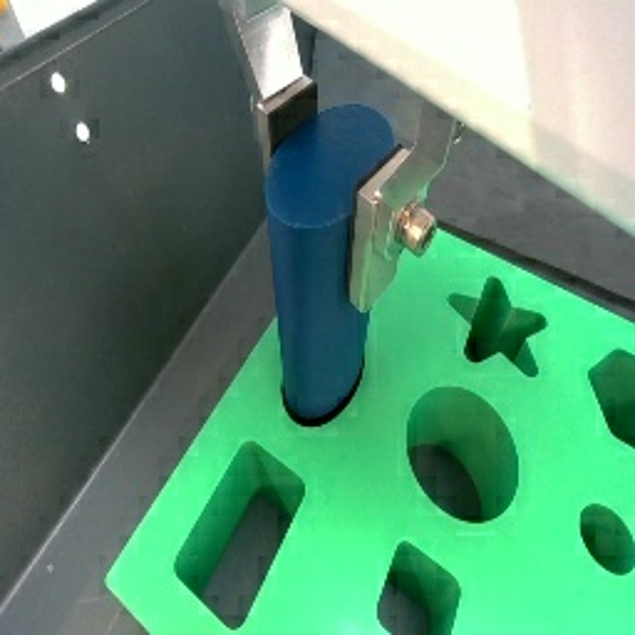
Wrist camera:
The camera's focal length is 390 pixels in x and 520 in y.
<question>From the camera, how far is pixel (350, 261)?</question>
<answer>126mm</answer>
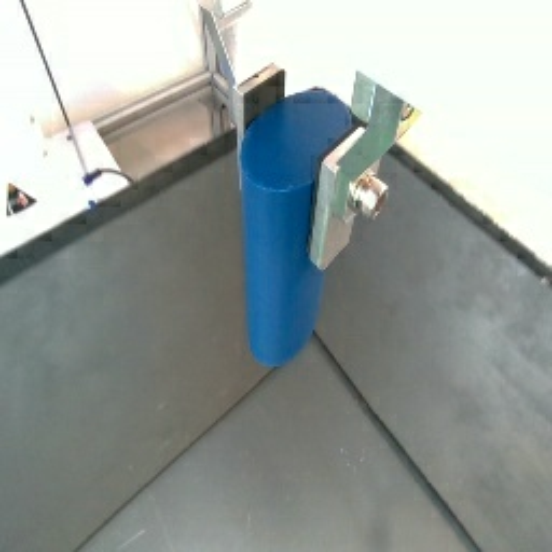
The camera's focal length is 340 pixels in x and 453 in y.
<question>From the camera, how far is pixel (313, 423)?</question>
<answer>416mm</answer>
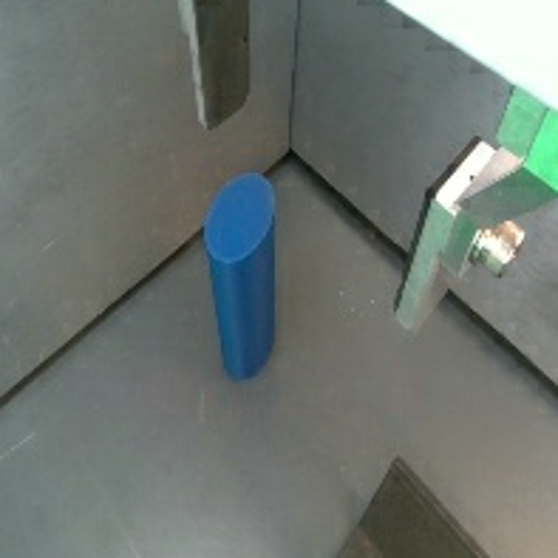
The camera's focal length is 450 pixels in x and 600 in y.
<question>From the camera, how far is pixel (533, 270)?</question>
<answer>306mm</answer>
